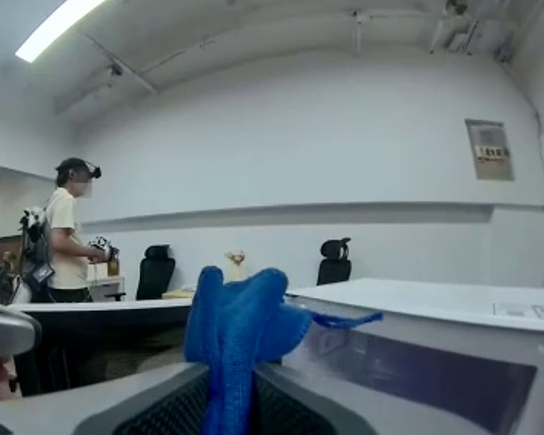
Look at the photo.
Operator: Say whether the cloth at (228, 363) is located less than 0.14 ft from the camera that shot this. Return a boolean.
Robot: false
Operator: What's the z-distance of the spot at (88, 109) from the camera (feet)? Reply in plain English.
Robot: From the viewpoint of this photo, the spot at (88, 109) is 8.7 ft away.
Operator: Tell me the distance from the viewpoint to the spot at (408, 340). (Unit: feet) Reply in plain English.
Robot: The distance from the camera to the spot at (408, 340) comes out to 0.7 ft.
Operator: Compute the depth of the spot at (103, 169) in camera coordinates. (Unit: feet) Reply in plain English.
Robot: The depth of the spot at (103, 169) is 8.7 ft.
